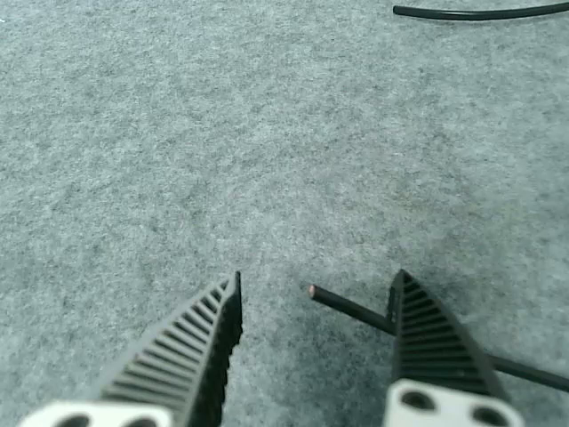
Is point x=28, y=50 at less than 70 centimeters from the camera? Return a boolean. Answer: true
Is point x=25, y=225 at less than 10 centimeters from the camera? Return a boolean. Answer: false
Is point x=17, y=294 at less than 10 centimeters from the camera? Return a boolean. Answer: false
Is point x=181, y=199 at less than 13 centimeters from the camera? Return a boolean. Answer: false
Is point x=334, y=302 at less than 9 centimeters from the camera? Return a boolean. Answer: false
